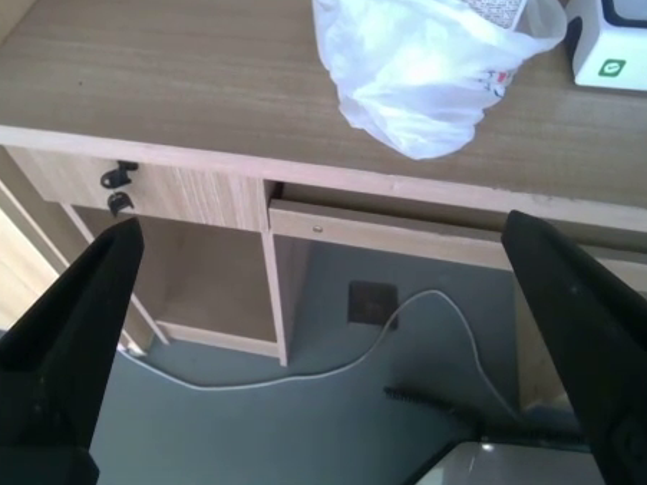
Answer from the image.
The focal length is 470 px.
Question: Measured from the camera, is the spot at pixel 6,23 farther than the spot at pixel 372,469? Return a boolean.
Answer: false

Question: Measured from the camera, is the spot at pixel 86,224 farther than the spot at pixel 227,185? Return a boolean.
Answer: true

Question: Measured from the camera, is the spot at pixel 425,366 farther than the spot at pixel 429,16? Return a boolean.
Answer: true

